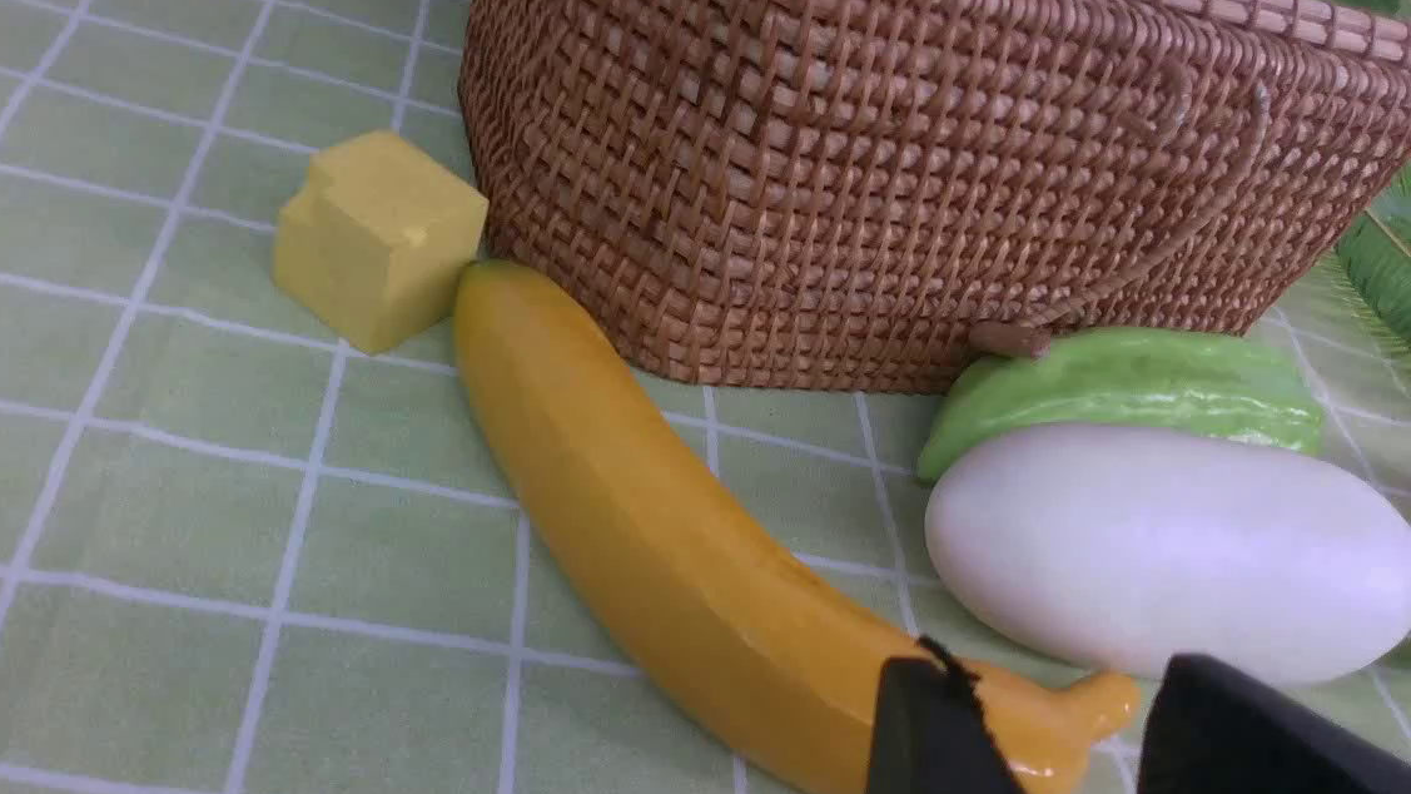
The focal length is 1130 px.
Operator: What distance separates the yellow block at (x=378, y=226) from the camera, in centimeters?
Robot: 25.9
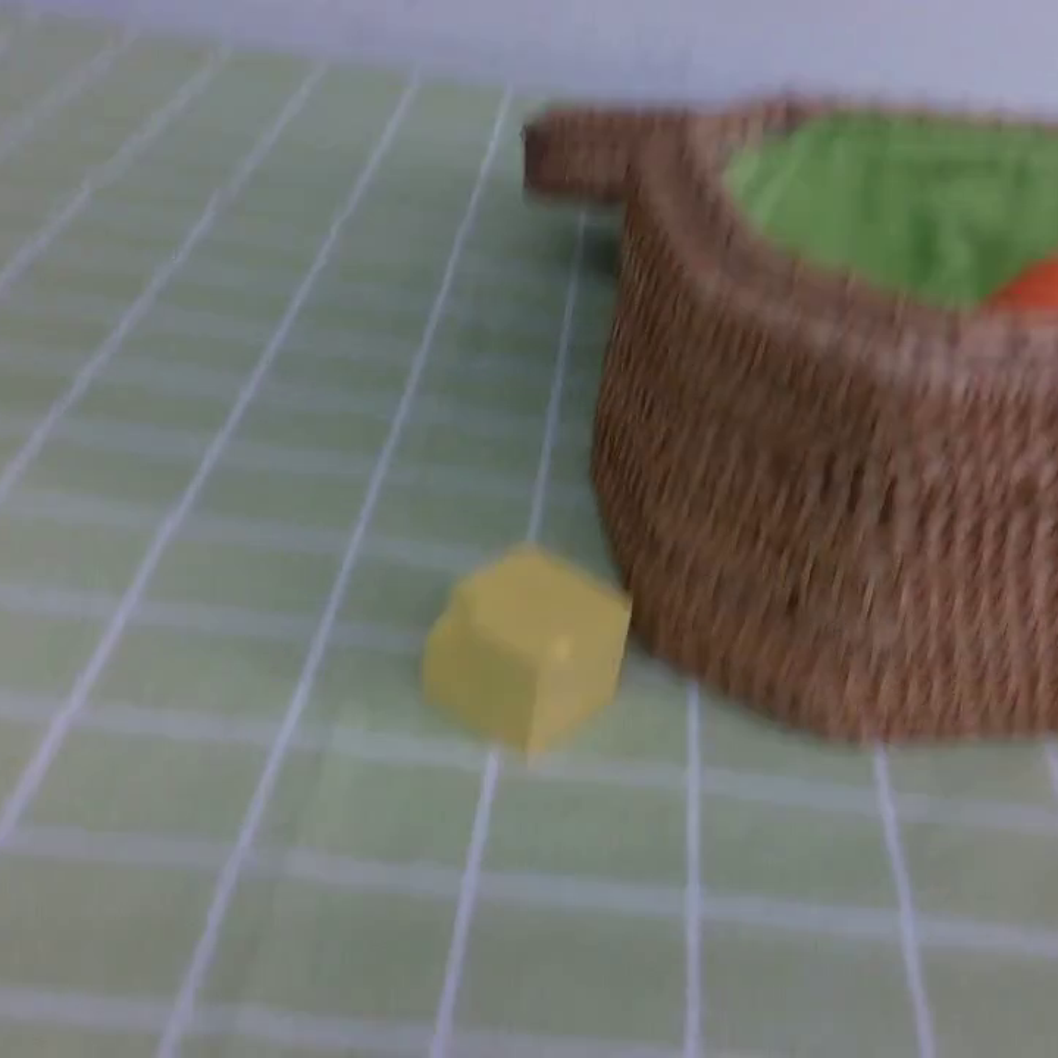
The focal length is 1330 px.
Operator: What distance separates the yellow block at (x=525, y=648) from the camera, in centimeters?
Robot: 29.8
